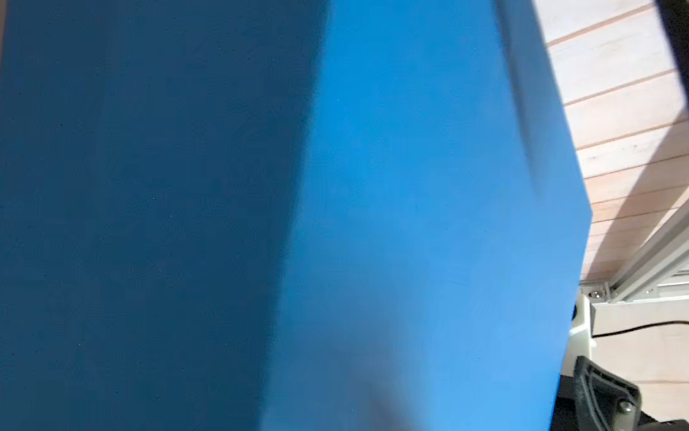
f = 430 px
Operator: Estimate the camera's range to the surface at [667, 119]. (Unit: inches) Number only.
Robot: 14.0
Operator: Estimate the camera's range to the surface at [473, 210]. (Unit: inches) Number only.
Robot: 4.1
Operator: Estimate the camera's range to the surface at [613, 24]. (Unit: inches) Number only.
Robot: 10.0
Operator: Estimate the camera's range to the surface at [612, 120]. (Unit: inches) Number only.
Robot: 13.6
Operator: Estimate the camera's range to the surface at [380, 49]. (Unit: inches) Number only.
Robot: 2.7
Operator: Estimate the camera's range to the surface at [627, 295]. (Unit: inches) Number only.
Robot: 29.1
